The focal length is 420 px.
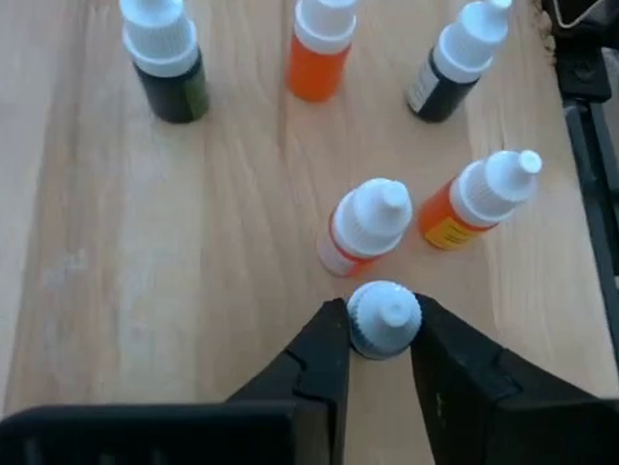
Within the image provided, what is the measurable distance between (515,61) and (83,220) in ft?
0.529

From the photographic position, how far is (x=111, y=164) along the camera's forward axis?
12.5cm

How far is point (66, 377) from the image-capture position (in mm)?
109

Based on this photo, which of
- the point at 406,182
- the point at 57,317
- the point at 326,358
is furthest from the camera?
the point at 406,182

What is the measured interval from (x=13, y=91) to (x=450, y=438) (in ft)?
0.481

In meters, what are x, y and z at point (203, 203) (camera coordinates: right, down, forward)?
(-0.031, -0.009, 0.126)

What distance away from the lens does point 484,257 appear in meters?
0.135

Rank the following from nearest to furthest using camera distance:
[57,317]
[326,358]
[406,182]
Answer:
[326,358]
[57,317]
[406,182]

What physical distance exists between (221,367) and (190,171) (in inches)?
2.28

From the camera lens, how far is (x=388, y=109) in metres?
0.144

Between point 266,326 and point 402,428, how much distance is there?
0.049 metres

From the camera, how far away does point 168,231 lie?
122 millimetres

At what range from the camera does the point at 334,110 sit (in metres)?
0.141

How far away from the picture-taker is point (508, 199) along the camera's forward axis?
97mm

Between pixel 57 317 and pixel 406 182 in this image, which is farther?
pixel 406 182

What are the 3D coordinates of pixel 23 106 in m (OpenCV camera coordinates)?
(-0.083, -0.036, 0.126)

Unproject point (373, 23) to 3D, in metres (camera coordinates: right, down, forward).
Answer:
(0.024, -0.077, 0.153)

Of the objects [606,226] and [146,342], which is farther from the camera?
[606,226]

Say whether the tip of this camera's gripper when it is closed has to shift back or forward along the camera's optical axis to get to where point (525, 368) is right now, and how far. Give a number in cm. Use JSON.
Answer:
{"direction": "back", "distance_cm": 4.3}

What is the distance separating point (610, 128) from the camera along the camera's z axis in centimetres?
15.4

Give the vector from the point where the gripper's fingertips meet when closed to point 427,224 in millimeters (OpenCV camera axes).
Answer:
(19, -23, 19)

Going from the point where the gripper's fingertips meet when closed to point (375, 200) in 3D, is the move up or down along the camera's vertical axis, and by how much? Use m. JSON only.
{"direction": "up", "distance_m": 0.027}

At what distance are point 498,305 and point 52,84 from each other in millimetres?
153

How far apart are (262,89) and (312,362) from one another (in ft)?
0.322

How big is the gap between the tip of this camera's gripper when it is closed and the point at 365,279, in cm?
1.9

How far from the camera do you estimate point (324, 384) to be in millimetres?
63

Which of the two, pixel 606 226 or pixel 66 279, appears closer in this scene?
pixel 66 279
